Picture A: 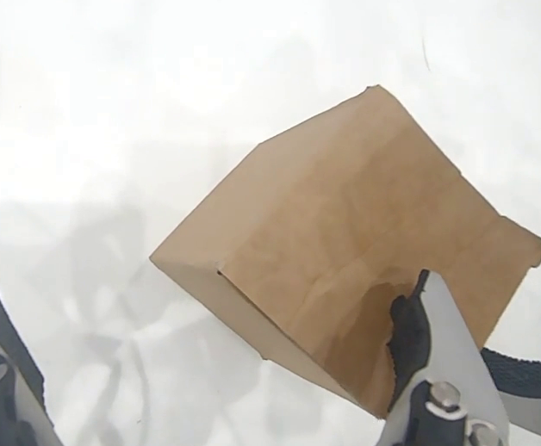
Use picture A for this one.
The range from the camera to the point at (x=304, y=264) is 12 cm.
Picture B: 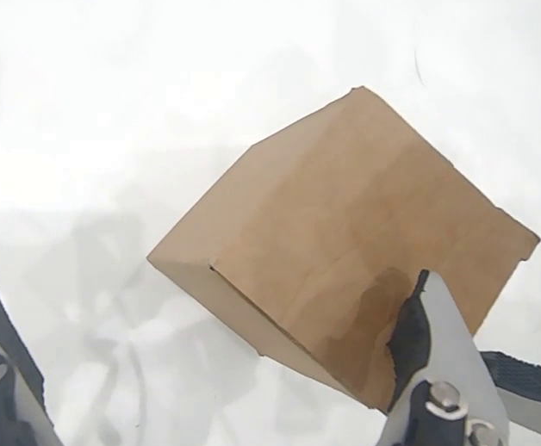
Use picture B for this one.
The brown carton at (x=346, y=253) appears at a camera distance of 13 cm.
